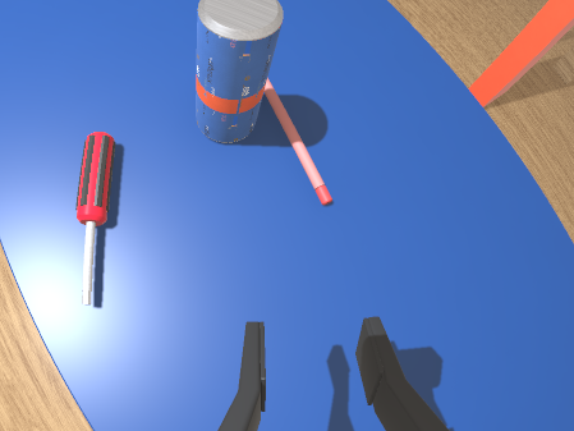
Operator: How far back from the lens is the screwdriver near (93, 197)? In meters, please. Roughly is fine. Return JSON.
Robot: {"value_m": 0.27}
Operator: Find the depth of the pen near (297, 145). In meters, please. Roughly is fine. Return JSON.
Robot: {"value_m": 0.33}
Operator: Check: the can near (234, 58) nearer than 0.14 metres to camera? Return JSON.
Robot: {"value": false}
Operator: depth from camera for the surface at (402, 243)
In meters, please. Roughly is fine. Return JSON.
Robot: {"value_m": 0.33}
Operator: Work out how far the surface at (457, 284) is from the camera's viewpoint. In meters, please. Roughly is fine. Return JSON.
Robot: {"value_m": 0.33}
